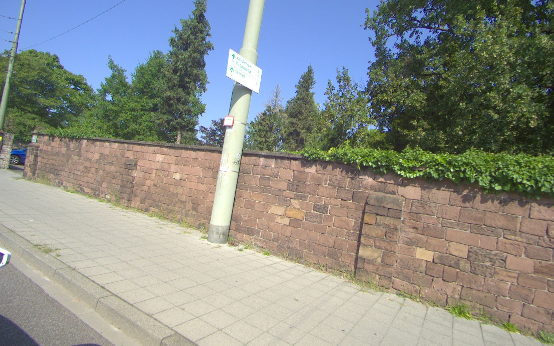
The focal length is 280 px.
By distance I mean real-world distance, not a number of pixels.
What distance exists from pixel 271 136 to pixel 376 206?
21.8 metres

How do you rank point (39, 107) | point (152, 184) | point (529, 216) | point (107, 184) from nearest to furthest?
point (529, 216) → point (152, 184) → point (107, 184) → point (39, 107)

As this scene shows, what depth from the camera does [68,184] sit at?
34.9 feet

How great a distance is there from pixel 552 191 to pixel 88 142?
40.0ft

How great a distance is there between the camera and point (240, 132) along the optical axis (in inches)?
231

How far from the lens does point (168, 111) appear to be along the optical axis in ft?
54.4

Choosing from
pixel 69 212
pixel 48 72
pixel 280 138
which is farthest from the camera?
pixel 48 72

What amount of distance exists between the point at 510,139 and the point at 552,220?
20.3 feet

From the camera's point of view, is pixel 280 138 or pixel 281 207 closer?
pixel 281 207

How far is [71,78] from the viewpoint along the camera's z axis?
40.8m

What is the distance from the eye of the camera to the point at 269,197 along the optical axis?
578 centimetres

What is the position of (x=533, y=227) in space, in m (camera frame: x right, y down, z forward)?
(3.26, 0.58, 3.63)

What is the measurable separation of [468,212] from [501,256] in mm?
650

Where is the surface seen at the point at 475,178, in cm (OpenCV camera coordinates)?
(270, -4, 391)

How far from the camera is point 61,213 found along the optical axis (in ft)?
21.3

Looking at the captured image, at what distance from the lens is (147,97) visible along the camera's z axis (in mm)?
36505

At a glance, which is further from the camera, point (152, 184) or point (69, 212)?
point (152, 184)

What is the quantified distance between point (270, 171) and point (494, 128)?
6468 millimetres

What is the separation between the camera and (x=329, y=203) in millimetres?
5083

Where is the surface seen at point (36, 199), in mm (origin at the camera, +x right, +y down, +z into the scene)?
(-6694, 513, 7872)

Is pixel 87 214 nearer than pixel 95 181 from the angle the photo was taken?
Yes

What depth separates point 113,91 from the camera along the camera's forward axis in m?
36.9

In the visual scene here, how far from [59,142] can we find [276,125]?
1701cm
